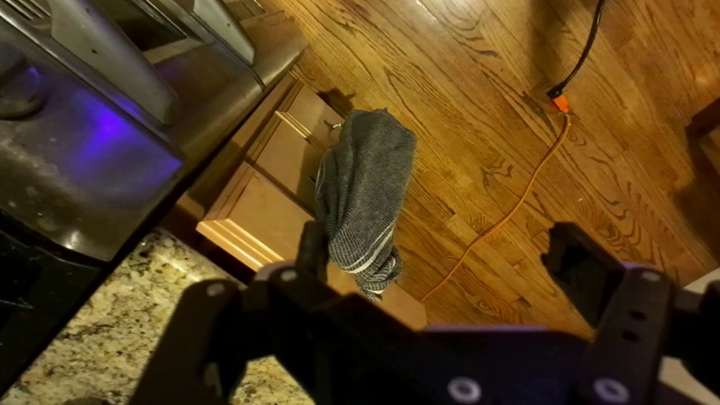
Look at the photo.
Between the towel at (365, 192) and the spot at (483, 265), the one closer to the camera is the towel at (365, 192).
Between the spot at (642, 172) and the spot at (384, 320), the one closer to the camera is the spot at (384, 320).
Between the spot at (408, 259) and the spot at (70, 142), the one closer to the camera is the spot at (70, 142).
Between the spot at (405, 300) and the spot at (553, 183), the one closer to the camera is the spot at (405, 300).
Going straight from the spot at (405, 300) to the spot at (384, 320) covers 464mm.
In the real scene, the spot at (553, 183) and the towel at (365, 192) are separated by 975mm, point to point.
